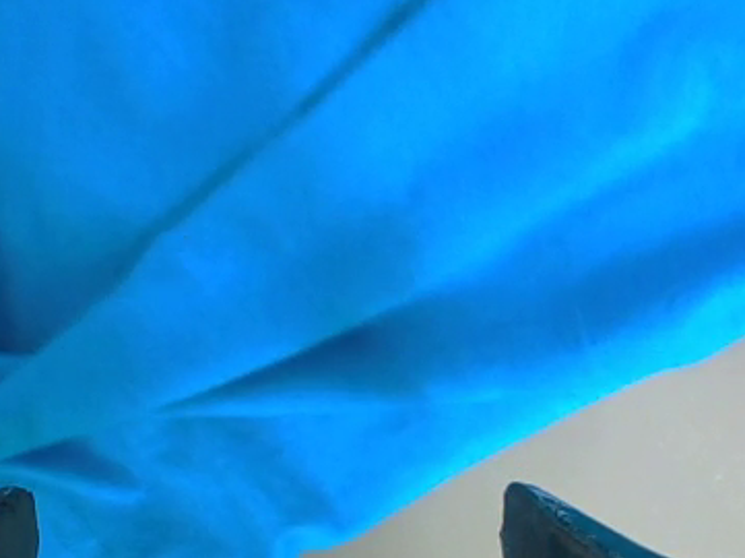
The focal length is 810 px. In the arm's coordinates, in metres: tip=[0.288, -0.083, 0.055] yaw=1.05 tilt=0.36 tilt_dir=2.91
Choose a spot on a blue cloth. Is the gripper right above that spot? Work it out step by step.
Blue cloth: pixel (205, 226)
Going straight down, the gripper lands at: (283, 414)
Gap right in the image ~ -0.014 m
Gap up in the image ~ 0.045 m
Image right, in the arm's axes = (cos(yaw), sin(yaw)) = (cos(1.05), sin(1.05)) = (0.498, 0.867)
Image up, in the arm's axes = (-sin(yaw), cos(yaw)) = (-0.867, 0.498)
Move = gap right * image right + gap up * image up = -0.014 * (0.498, 0.867) + 0.045 * (-0.867, 0.498) = (-0.046, 0.010) m
Target = tip + move = (0.288, -0.083) + (-0.046, 0.010) = (0.242, -0.073) m
Distance to move = sqrt((-0.046)**2 + 0.010**2) = 0.047 m
Lined up (within 0.02 m)? 0.047 >= 0.02, so no
